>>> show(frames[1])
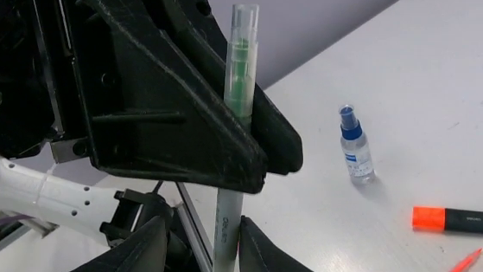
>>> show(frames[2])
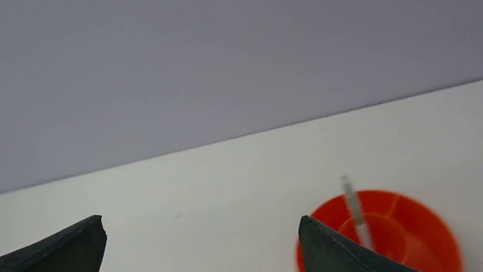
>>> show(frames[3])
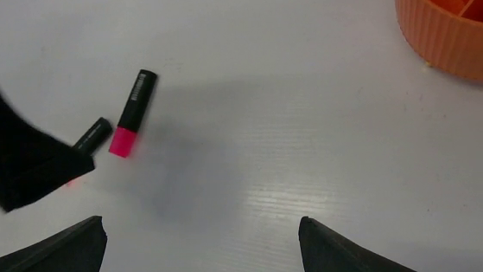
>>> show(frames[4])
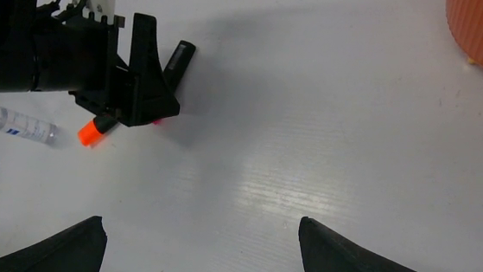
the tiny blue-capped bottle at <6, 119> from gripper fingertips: 15.9 in
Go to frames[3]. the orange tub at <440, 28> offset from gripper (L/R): 5.6 in to the right
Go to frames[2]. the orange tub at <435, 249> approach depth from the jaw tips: 3.4 in
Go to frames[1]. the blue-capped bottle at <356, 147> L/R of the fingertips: Right
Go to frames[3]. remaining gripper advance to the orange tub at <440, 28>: 4.7 in
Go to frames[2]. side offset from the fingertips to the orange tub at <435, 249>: 9.0 in to the right
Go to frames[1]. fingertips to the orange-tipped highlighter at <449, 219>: 13.7 in
